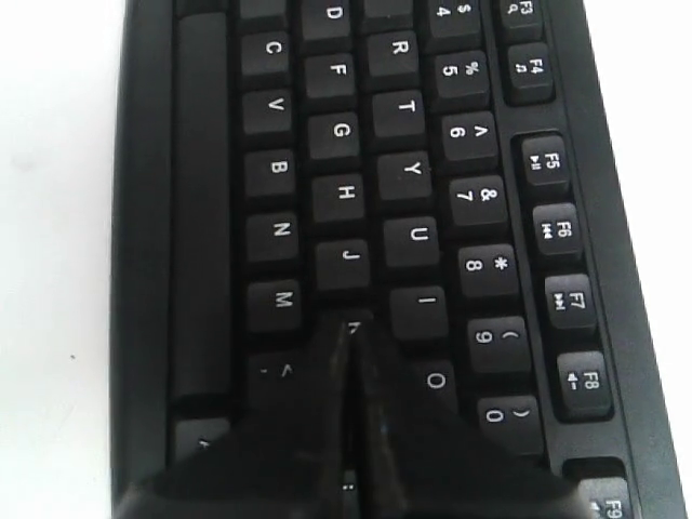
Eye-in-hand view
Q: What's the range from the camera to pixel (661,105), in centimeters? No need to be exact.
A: Its depth is about 16 cm.
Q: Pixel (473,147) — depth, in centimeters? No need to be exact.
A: Close to 15 cm.
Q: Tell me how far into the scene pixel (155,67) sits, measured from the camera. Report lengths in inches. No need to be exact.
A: It's roughly 7 in from the lens.
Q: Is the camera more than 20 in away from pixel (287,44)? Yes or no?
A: no
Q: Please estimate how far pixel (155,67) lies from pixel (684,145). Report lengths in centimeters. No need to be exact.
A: Roughly 16 cm in a straight line.
